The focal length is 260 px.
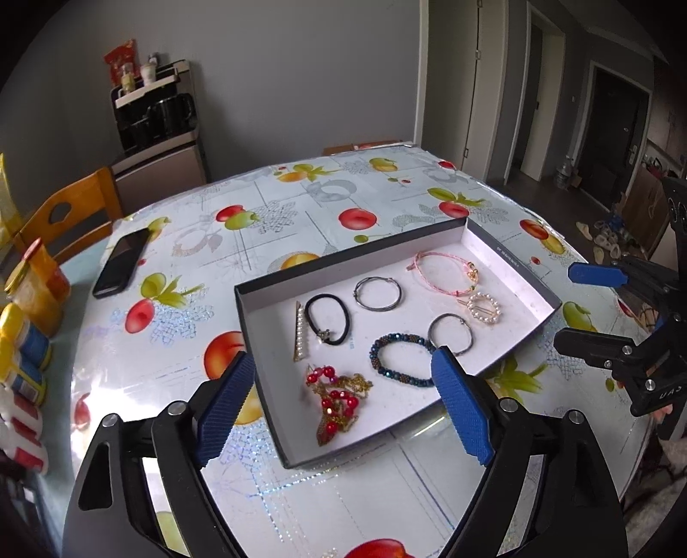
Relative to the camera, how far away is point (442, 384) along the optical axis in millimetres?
100

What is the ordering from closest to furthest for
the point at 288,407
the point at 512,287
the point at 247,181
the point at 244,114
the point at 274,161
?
1. the point at 288,407
2. the point at 512,287
3. the point at 247,181
4. the point at 244,114
5. the point at 274,161

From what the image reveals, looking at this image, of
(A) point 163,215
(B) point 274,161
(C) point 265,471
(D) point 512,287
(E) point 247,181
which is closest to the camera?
(C) point 265,471

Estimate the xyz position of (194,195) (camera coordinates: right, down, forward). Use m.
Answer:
(-0.314, -0.185, 0.471)

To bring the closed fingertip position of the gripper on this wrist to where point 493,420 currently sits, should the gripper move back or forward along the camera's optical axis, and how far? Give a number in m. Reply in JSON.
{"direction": "back", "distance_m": 0.065}

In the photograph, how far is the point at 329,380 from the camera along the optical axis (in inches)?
8.32

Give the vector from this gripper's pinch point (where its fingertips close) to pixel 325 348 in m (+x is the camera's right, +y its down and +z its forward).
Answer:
(-0.017, 0.024, 0.104)

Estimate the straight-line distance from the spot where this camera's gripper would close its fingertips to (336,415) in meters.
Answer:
0.09

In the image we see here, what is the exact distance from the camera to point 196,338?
0.800 feet

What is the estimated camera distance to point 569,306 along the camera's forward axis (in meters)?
0.26

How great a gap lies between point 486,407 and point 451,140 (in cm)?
252.0

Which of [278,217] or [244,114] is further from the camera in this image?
[244,114]

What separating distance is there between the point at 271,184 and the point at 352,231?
230 millimetres

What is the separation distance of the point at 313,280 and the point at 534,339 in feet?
0.83

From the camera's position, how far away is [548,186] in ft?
7.74

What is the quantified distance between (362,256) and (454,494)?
0.807 ft

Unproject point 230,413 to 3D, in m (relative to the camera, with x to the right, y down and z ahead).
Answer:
(-0.042, 0.048, 0.084)

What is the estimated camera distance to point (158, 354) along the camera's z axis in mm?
227

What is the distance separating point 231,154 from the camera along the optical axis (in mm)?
1158

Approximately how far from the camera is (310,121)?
3.996ft

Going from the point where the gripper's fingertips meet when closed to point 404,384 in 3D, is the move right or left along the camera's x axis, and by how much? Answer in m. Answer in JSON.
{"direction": "right", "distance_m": 0.051}

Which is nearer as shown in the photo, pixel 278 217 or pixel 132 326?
pixel 132 326

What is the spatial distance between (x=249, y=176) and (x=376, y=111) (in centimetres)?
119.1

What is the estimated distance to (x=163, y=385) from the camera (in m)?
0.20

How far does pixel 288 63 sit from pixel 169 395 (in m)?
1.41

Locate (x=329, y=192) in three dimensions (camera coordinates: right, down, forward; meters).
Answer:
(-0.024, -0.160, 0.444)

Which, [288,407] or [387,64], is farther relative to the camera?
[387,64]
